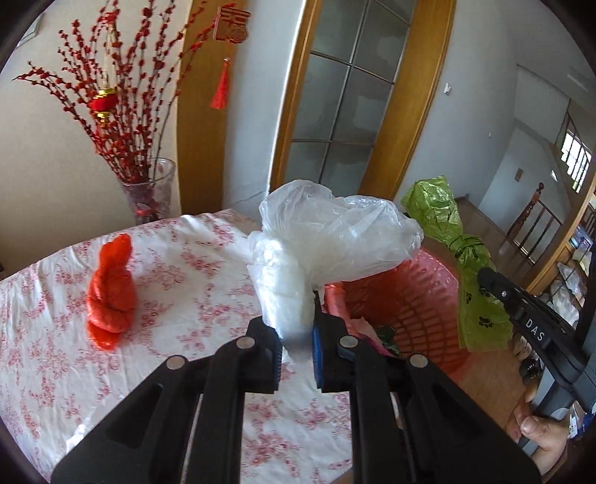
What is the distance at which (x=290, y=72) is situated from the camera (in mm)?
611

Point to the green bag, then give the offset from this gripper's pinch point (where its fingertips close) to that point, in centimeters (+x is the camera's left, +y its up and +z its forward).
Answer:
(469, 260), offset (-16.8, 1.8, 4.4)

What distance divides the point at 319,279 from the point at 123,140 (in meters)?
0.420

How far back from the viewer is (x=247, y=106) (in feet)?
2.108

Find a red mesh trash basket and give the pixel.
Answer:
(421, 298)

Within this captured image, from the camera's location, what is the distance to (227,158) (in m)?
0.736

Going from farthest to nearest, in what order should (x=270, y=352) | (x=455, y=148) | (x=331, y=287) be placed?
(x=455, y=148) → (x=331, y=287) → (x=270, y=352)

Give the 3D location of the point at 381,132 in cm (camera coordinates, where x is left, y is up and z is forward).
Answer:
(-60.9, 78.4, 140.6)

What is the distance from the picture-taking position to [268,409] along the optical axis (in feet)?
0.579

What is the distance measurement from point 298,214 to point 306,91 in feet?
3.848

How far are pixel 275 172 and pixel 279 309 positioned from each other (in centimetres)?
83.8

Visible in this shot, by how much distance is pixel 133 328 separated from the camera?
0.198 m

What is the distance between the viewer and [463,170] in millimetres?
2159

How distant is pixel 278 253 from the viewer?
0.327 feet

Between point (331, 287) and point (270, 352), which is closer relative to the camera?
point (270, 352)

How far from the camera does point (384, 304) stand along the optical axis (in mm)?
477

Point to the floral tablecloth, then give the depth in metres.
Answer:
(186,298), 0.250 metres

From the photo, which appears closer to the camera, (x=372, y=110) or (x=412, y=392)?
(x=412, y=392)

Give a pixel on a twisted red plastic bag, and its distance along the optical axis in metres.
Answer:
(111, 293), 0.181 metres

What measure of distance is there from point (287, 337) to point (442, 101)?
5.900 feet

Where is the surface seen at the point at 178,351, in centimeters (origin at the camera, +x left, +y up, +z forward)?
(12.4, -11.3, 19.9)

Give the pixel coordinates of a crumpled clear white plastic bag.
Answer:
(331, 238)
